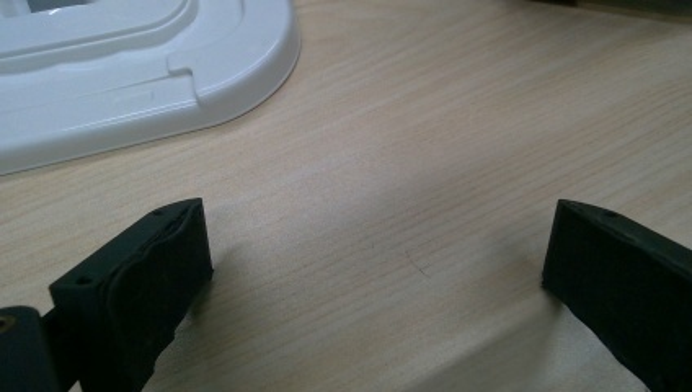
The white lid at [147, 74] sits 0.122 meters from the camera.
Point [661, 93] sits 0.131 meters from the camera.
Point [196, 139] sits 0.123 meters from the camera.
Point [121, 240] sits 0.067 meters from the camera.
